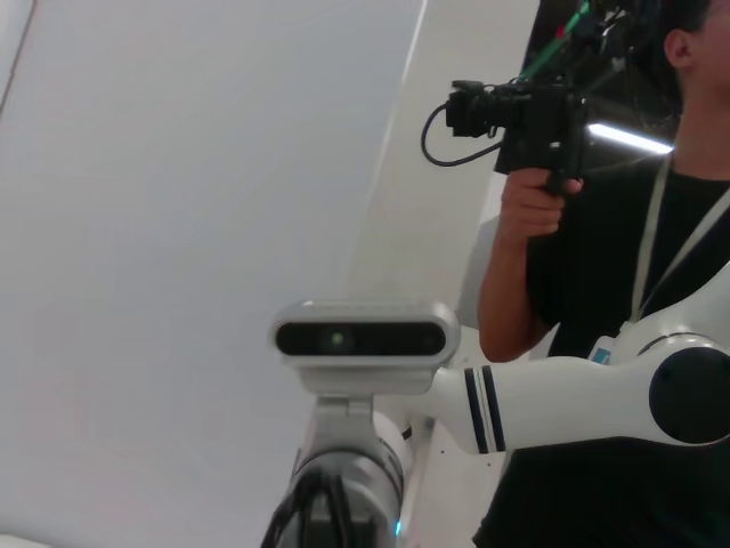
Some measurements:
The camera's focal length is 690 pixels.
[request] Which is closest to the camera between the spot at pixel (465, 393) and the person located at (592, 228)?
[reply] The spot at pixel (465, 393).
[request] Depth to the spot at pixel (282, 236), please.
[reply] I'd estimate 706 millimetres.
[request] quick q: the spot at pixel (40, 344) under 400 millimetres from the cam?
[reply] No.
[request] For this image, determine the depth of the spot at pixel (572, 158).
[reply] About 690 millimetres.
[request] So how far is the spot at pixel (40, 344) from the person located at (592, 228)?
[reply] Just about 615 millimetres.
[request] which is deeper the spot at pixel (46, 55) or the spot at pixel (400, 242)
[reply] Looks like the spot at pixel (400, 242).
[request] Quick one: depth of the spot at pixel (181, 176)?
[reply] I'd say 709 millimetres.
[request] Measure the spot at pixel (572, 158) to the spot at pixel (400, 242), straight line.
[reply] Close to 780 millimetres.
